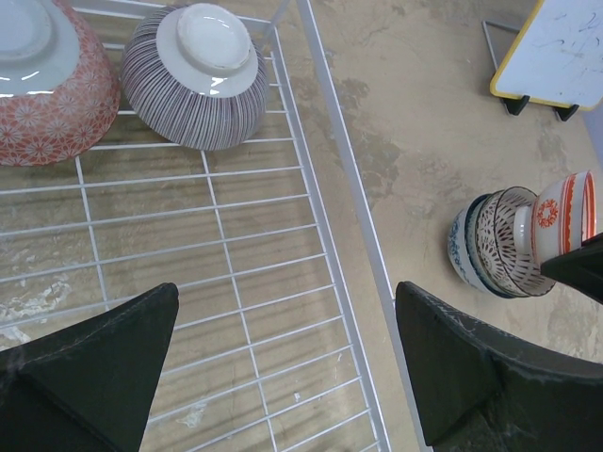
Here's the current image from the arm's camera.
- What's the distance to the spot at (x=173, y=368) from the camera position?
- 28.1 cm or so.
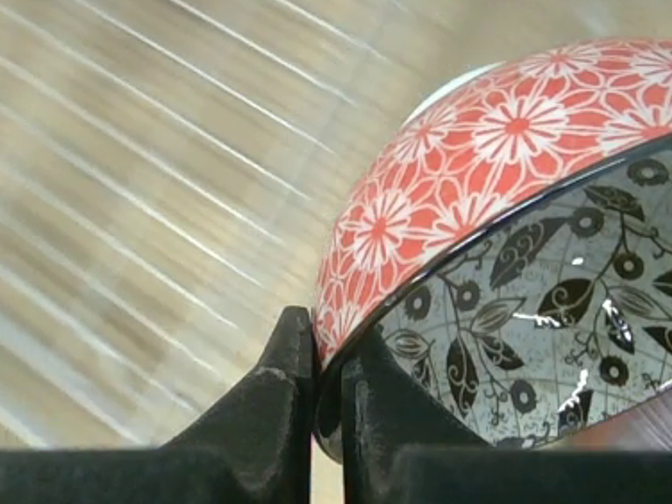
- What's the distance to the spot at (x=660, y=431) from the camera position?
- 35.6 cm or so.
